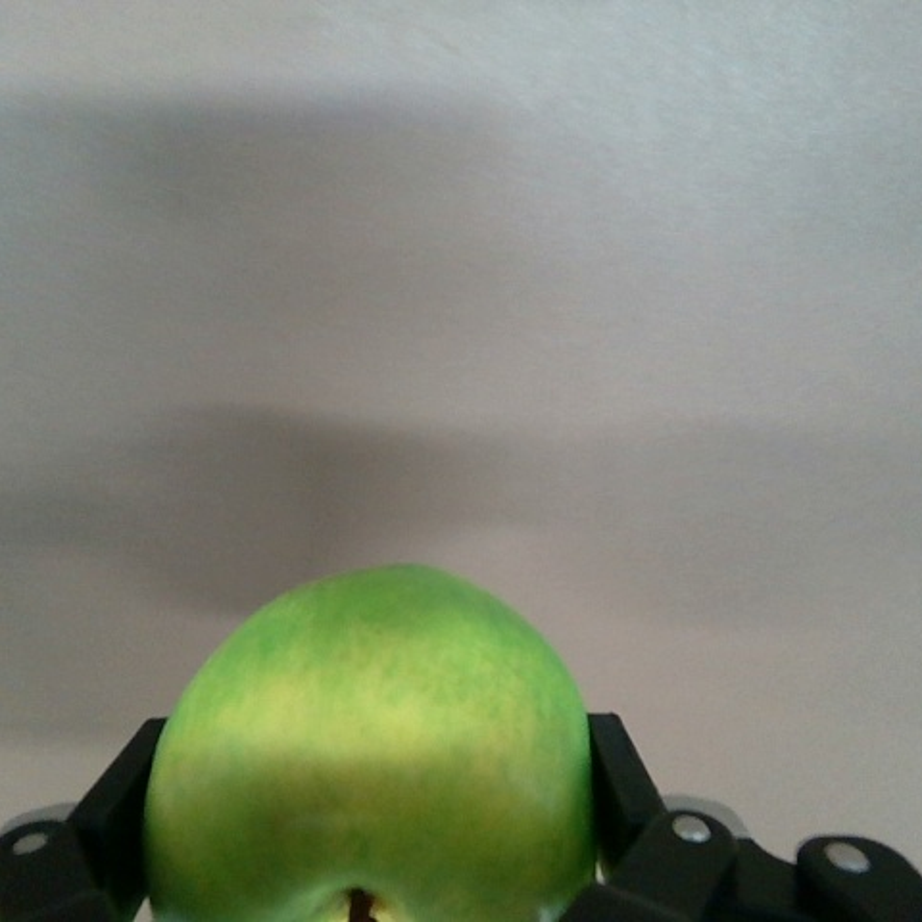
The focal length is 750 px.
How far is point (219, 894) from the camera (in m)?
0.108
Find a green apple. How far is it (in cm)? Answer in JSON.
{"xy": [375, 757], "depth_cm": 10.9}
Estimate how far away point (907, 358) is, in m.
0.237
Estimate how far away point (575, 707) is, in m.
0.132
